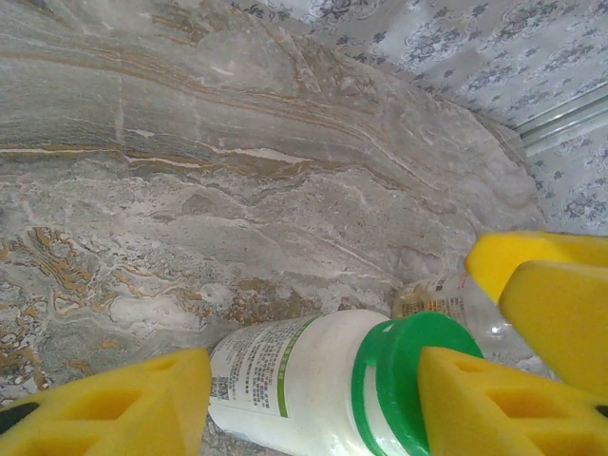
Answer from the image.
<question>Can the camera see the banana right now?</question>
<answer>No</answer>
